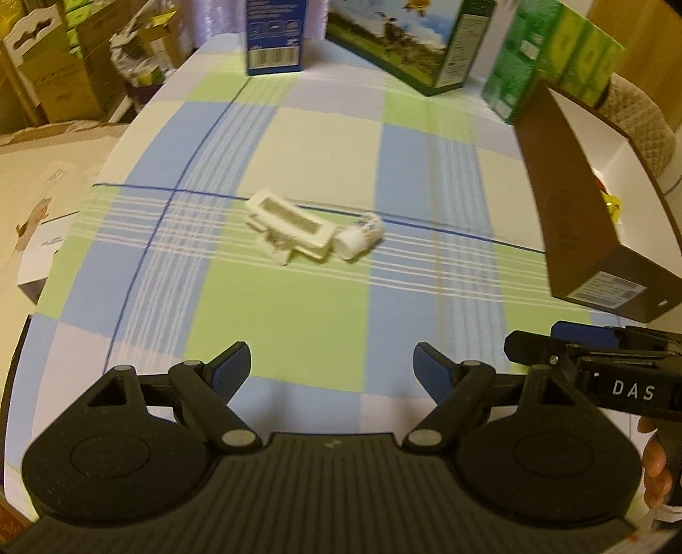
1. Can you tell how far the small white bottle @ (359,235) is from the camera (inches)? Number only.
11.3
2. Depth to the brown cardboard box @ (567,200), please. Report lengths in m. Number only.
0.302
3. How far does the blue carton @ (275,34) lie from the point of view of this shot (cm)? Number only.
37.8
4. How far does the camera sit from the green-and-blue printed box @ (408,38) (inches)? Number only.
16.0
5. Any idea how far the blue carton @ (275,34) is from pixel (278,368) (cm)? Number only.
45.7
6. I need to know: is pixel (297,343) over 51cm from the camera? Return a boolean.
False
